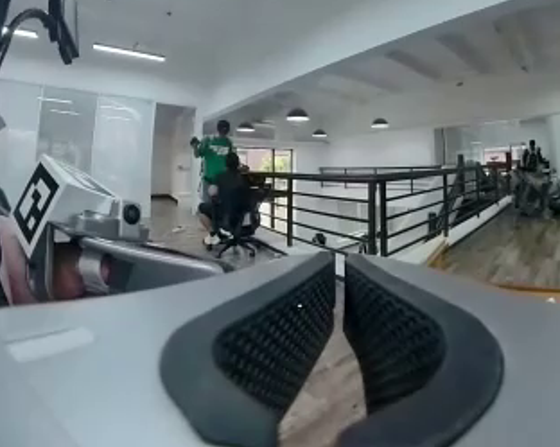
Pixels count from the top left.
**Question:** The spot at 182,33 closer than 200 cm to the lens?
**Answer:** no

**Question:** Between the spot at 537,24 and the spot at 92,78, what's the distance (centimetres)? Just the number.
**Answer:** 814

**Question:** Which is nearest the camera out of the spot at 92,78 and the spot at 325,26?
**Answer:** spot at 325,26

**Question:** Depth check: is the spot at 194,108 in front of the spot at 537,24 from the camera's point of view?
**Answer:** no

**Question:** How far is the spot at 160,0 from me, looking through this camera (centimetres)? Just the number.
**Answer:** 324

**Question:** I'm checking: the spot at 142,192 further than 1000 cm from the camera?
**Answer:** no

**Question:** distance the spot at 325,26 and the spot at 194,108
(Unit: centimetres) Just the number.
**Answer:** 390

